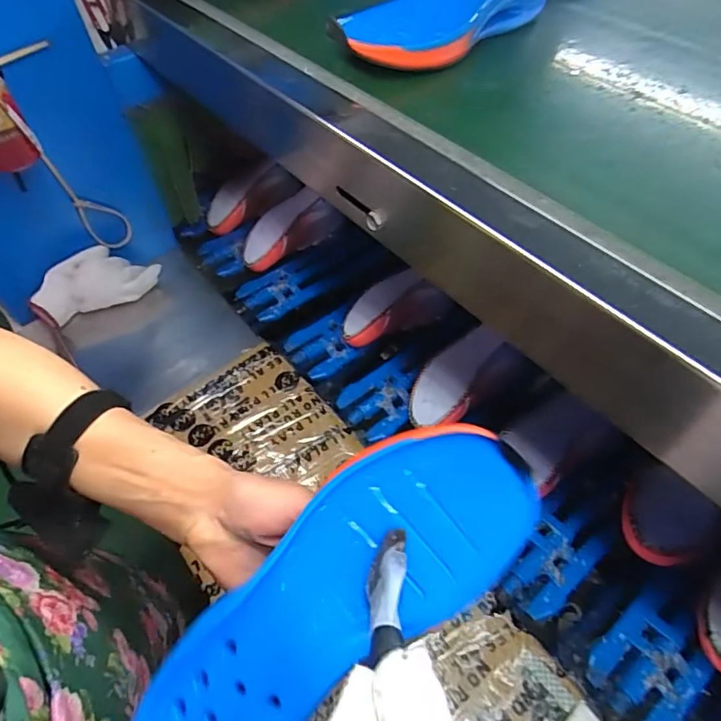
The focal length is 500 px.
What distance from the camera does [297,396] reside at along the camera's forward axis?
0.683 m

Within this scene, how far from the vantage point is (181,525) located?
0.319 metres

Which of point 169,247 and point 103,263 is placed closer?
point 103,263

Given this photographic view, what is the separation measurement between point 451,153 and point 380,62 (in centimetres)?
12.3

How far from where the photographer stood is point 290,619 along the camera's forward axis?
0.910ft

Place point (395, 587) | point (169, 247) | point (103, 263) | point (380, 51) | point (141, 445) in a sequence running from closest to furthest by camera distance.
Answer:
point (395, 587)
point (141, 445)
point (380, 51)
point (103, 263)
point (169, 247)

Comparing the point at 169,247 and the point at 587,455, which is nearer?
the point at 587,455

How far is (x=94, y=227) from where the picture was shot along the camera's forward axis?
0.755m

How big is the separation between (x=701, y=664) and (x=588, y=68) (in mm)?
597

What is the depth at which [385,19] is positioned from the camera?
47.1 centimetres

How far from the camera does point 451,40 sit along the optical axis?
1.383ft

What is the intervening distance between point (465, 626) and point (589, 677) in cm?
13.6

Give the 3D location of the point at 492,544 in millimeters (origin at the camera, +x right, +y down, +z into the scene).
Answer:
(70, 98, 271)

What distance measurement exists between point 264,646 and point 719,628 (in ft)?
1.466

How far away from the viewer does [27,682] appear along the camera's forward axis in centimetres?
28.1

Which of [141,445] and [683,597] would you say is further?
[683,597]

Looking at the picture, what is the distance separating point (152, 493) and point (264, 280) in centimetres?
57.9

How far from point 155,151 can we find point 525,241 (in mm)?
716

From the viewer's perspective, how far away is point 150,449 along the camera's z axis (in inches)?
13.07

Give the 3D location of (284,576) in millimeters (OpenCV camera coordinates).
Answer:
(-42, 120, 281)

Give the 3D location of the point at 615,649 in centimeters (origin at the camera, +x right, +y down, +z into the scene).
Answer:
(26.8, 30.3, 54.0)

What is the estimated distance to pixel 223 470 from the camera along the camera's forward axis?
33.0cm

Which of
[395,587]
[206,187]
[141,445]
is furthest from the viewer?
[206,187]
